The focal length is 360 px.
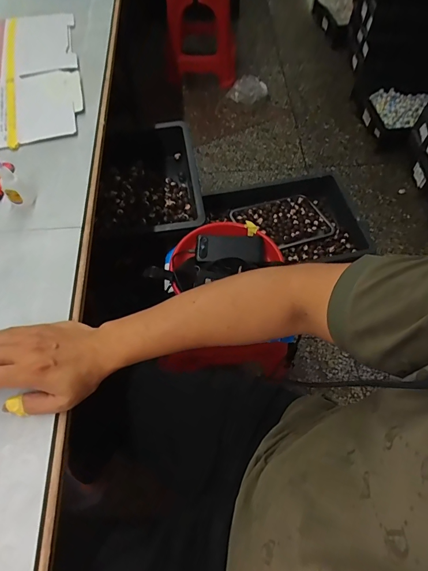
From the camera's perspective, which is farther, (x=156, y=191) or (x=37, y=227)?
(x=156, y=191)

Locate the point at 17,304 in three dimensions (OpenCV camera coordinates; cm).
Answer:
(-26.1, 2.5, 48.2)

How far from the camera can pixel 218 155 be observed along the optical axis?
159.0 centimetres

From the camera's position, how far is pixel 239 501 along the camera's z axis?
0.448 meters

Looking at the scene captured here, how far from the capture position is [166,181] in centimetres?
110.8

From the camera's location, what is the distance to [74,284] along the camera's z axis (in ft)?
1.627

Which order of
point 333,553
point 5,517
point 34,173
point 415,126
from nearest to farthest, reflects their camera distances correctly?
point 333,553 < point 5,517 < point 34,173 < point 415,126

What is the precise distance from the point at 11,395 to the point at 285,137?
5.098 ft

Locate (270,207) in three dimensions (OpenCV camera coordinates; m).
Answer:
(0.214, -0.297, 1.379)

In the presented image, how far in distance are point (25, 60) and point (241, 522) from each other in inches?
34.05

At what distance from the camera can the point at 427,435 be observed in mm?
263

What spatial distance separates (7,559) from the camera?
0.349m

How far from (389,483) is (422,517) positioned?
0.040m

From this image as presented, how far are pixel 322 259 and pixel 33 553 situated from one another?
3.694 ft

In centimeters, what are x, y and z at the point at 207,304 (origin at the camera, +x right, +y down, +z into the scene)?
(-0.7, 2.2, 41.6)

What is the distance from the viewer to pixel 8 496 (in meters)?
0.373

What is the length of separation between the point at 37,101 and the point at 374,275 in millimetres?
717

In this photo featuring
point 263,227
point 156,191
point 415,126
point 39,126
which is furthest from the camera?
point 415,126

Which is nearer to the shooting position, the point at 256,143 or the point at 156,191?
the point at 156,191

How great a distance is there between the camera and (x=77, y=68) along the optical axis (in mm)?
694

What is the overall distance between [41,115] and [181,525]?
2.522ft

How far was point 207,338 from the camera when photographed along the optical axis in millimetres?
424

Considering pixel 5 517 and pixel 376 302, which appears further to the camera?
pixel 5 517
